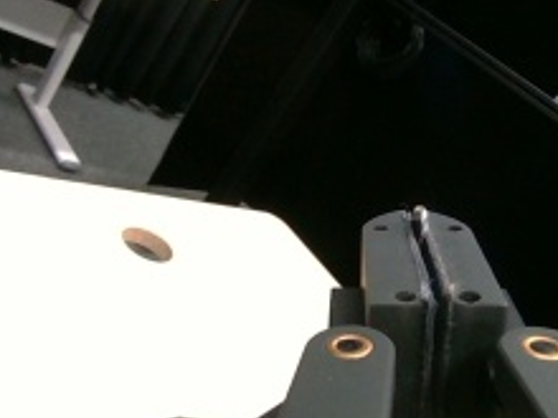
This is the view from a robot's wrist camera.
[request] Estimate how far from the lens the spot at pixel column 130, row 366 is. (Unit: feet) Reply in plain English.
[reply] The distance between the lens and the spot at pixel column 130, row 366 is 1.3 ft.
[request] camera distance: the spot at pixel column 145, row 97 less than the spot at pixel column 59, row 143? Yes or no?
[reply] No
[request] between the spot at pixel column 450, row 112 and the spot at pixel column 422, row 411 which is further from camera
Reply in plain English.
[reply] Between the spot at pixel column 450, row 112 and the spot at pixel column 422, row 411, the object deeper in the scene is the spot at pixel column 450, row 112.
